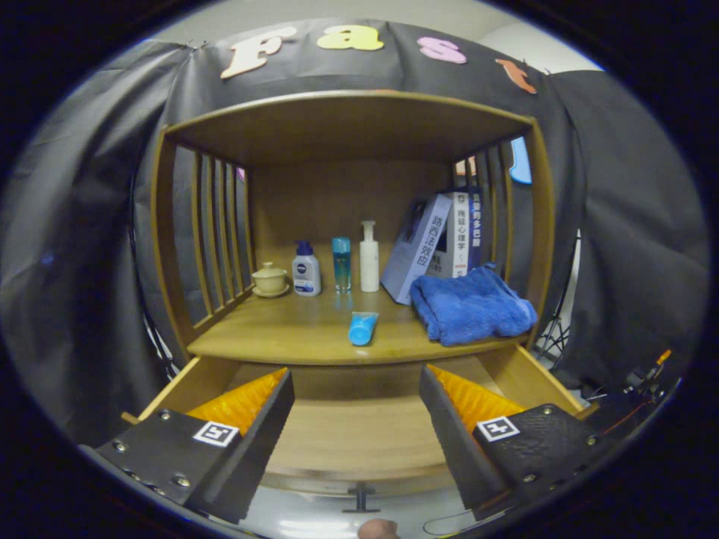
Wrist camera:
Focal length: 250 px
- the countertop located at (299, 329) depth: 0.370 m
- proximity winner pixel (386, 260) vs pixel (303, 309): Pixel (303, 309)
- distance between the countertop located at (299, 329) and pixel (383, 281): 0.279 m
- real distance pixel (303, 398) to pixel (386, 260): 0.415 m
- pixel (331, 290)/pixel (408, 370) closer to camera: Pixel (408, 370)
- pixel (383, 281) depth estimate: 0.590 m
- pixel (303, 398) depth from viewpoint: 0.338 m
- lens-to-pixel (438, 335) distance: 0.310 m
